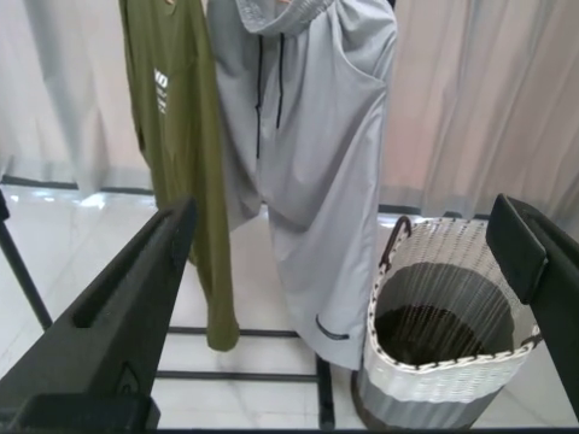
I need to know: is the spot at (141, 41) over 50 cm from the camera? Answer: Yes
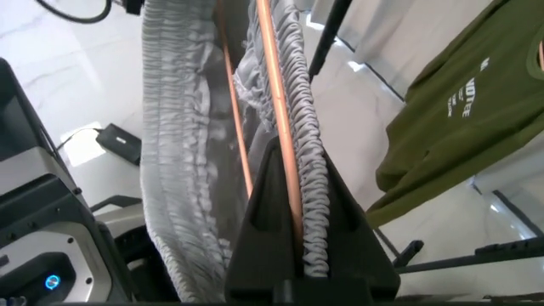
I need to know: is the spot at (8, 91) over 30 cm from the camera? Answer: Yes
